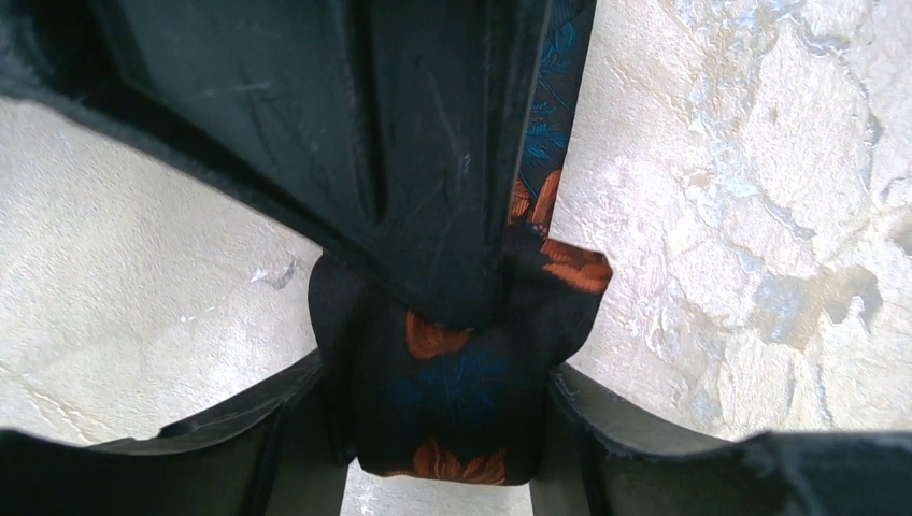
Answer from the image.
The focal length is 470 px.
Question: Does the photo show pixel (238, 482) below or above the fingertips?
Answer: below

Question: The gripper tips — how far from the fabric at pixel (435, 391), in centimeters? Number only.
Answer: 4.3

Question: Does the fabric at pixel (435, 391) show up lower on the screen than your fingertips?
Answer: yes

